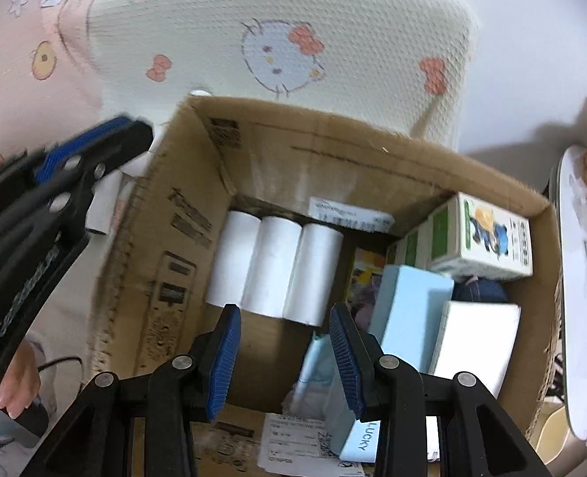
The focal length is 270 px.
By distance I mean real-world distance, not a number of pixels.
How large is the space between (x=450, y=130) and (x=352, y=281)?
8.83 inches

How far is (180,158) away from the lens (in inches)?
6.34

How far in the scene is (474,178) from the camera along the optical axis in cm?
15.0

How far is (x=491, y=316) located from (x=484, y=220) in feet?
0.22

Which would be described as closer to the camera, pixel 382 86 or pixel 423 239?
pixel 423 239

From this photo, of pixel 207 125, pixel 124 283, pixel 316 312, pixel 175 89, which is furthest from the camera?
pixel 175 89

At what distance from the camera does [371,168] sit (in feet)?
0.57

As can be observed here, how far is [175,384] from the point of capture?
0.211 feet

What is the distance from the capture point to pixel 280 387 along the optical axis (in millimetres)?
271

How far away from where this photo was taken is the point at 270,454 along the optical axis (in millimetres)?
157

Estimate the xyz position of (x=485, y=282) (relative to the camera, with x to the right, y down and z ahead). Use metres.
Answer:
(0.145, 0.033, 0.165)

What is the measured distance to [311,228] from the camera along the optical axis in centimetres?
27.1

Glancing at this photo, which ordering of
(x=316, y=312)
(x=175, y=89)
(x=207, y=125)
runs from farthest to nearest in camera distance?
(x=175, y=89) > (x=316, y=312) > (x=207, y=125)

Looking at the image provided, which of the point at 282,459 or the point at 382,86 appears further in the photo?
the point at 382,86

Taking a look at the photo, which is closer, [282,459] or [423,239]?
[282,459]

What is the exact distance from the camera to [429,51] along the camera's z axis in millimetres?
205

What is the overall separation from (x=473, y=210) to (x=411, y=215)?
64mm

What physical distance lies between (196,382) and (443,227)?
17.5 centimetres

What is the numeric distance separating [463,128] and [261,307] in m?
0.59

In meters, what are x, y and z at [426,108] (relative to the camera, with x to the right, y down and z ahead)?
(0.164, -0.157, 0.274)

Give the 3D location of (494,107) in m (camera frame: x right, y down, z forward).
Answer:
(0.425, -0.272, 0.402)

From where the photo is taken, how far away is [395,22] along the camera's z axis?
0.20 meters

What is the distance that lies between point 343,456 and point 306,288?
0.524 feet
